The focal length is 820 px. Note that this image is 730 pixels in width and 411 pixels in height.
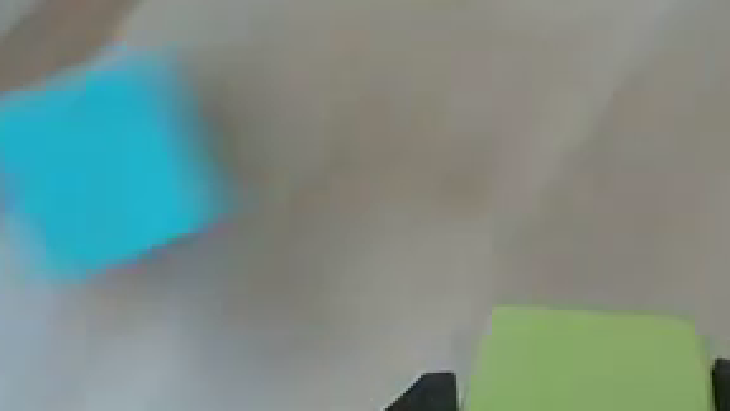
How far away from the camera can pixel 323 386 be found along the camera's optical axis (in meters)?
0.177

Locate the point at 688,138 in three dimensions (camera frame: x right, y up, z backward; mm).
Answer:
(72, 15, -177)

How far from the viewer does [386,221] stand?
0.174m

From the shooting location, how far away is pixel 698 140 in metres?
0.177

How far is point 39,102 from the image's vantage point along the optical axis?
139 millimetres

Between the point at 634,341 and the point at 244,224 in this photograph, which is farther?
the point at 244,224

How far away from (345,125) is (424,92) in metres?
0.017

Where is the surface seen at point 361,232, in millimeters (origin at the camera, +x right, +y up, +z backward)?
(0, -6, -174)

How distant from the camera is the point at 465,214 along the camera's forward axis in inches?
6.89

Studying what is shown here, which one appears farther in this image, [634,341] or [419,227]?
[419,227]

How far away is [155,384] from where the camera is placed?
17.4 centimetres

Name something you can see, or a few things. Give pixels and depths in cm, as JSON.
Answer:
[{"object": "teal block", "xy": [95, 163], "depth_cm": 14.0}]

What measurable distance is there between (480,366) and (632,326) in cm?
2.2

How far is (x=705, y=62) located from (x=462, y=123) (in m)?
0.057

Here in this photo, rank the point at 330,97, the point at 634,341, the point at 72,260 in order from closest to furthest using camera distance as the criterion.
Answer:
1. the point at 634,341
2. the point at 72,260
3. the point at 330,97

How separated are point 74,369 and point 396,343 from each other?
64 millimetres

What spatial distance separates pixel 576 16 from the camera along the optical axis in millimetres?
172

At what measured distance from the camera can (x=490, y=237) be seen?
0.577 ft
